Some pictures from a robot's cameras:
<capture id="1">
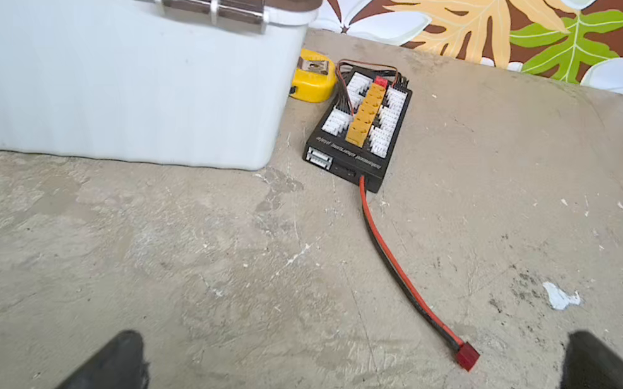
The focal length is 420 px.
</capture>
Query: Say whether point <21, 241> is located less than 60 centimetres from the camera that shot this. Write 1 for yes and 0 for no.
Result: 1
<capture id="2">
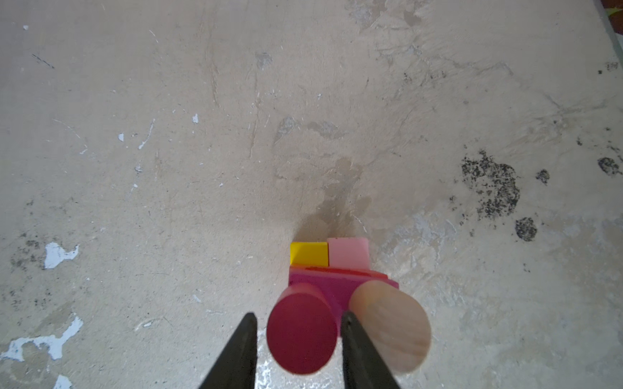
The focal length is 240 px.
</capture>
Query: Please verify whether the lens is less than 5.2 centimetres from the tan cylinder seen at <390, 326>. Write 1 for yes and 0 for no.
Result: 0
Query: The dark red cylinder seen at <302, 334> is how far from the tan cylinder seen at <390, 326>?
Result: roughly 3.7 centimetres
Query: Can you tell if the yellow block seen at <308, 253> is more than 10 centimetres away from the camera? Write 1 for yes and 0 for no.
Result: 1
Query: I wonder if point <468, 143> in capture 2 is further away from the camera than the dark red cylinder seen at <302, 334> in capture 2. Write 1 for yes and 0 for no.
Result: 1
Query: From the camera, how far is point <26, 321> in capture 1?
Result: That's 23.8 centimetres.
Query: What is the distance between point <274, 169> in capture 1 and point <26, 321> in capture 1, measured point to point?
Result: Somewhere around 16.7 centimetres.
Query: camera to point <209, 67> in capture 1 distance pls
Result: Its depth is about 24.7 centimetres.
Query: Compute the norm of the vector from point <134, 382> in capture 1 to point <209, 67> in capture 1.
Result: Around 18.0 centimetres.
